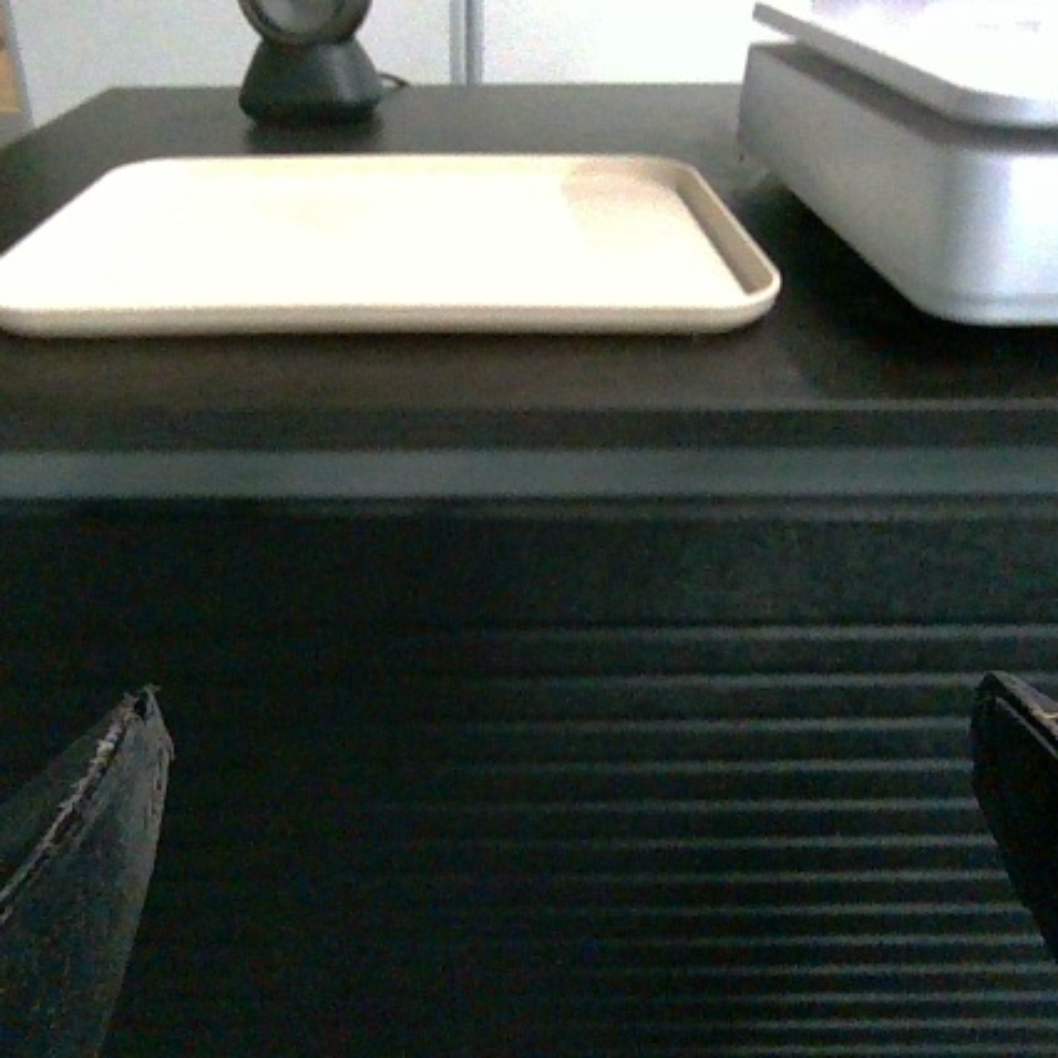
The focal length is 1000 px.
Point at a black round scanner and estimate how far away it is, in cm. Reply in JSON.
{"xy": [309, 11], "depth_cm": 66.2}
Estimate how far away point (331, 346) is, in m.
0.353
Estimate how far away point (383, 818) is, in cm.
37.8
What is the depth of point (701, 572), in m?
0.333
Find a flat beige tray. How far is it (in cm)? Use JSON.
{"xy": [381, 242], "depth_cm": 45.4}
